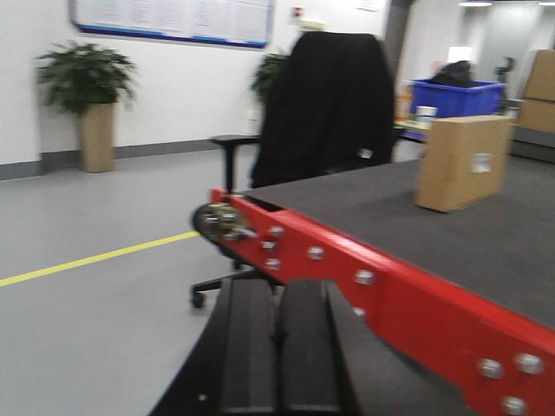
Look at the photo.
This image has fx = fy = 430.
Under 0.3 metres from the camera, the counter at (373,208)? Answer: No
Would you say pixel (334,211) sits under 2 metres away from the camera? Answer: Yes
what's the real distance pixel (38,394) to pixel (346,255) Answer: 1.22 metres
